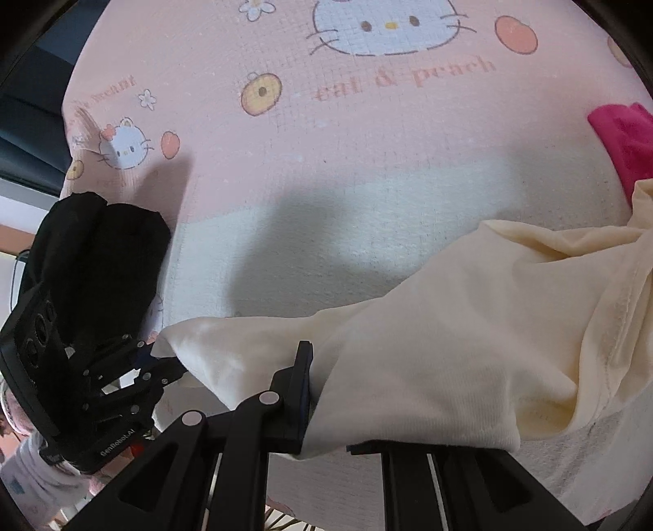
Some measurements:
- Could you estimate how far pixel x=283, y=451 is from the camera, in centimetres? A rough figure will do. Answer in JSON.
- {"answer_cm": 6}
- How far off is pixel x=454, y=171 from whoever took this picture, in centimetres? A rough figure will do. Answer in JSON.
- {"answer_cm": 17}
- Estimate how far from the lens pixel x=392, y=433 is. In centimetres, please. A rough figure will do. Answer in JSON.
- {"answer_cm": 6}
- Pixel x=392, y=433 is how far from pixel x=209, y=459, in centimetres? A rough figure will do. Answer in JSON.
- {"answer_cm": 6}
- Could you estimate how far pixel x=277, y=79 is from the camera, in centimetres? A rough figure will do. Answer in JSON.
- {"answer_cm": 23}
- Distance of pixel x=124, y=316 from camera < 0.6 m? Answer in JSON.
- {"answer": true}
